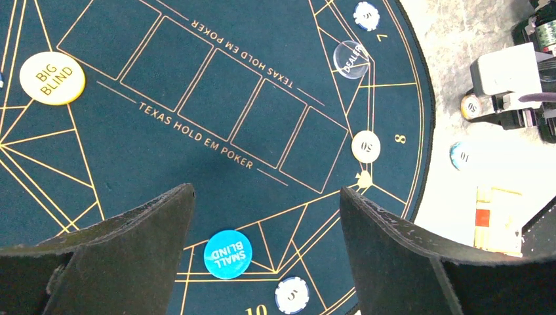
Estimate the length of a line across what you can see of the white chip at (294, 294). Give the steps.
Actual span ≈ 3.8 cm
Opposite edges: (275, 297), (309, 293)
Span in the image = sqrt((309 - 275)^2 + (297 - 293)^2) = 34 px
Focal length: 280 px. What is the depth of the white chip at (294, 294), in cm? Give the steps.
Depth = focal length * actual span / span in the image = 280 * 3.8 / 34 = 31.3 cm
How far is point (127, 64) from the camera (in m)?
0.287
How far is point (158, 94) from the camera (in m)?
0.294
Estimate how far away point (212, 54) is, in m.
0.315
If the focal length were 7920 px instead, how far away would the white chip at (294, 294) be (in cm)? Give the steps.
Depth = focal length * actual span / span in the image = 7920 * 3.8 / 34 = 885.2 cm
